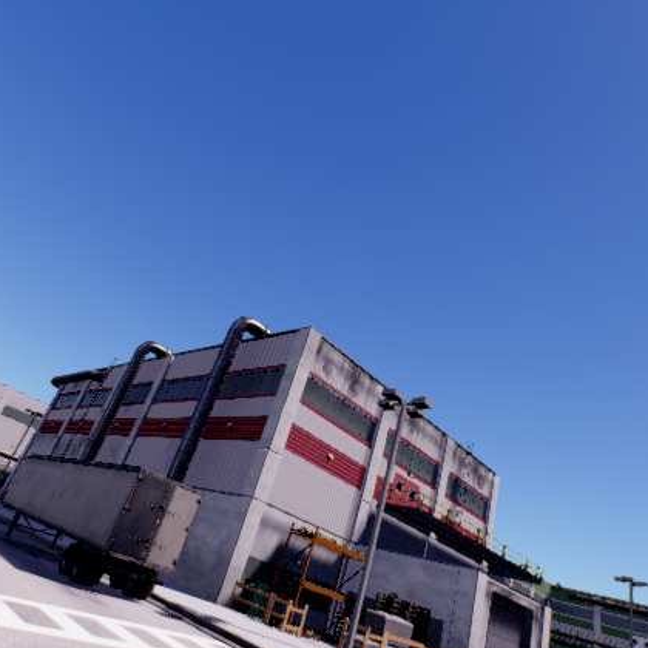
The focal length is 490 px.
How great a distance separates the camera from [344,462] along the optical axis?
1160 inches

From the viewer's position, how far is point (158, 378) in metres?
39.1

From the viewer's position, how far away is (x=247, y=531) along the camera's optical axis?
77.3 ft

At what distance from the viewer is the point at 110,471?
1833 cm

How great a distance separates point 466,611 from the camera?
22369 millimetres

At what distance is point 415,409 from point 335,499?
403 inches

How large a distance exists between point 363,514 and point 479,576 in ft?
27.1

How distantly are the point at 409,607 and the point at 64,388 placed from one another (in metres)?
47.6

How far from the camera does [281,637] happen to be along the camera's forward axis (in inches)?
689

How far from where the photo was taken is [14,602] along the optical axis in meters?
10.2

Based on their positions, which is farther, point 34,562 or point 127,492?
point 34,562

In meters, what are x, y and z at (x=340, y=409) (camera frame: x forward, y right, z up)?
(30.02, 0.95, -5.47)

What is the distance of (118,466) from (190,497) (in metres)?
3.03

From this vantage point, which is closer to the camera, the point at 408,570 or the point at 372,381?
the point at 408,570

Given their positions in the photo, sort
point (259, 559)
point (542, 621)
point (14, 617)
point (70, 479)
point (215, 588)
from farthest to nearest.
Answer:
point (542, 621) > point (259, 559) > point (215, 588) > point (70, 479) > point (14, 617)

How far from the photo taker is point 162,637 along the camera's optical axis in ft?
38.6

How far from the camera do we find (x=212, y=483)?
27167 mm

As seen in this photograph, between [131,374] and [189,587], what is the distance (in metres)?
20.5

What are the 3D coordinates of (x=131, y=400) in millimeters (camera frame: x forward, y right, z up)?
(41113, -16311, -6779)

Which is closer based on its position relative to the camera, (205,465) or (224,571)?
(224,571)

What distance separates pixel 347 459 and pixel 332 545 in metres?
5.76

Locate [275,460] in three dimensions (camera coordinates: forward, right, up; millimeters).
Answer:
(25450, -2575, -7331)

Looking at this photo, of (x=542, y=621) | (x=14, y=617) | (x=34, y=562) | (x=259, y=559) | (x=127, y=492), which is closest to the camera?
(x=14, y=617)
